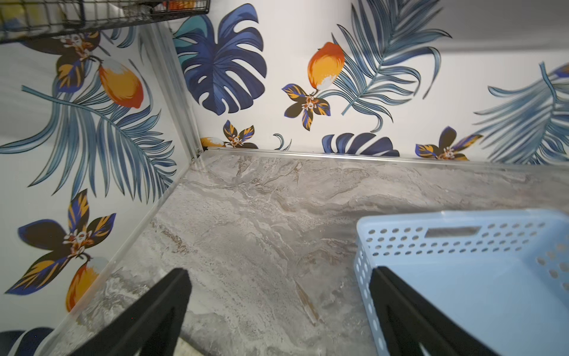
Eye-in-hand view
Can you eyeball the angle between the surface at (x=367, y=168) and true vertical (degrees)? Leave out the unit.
90
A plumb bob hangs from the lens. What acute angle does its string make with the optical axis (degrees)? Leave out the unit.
49
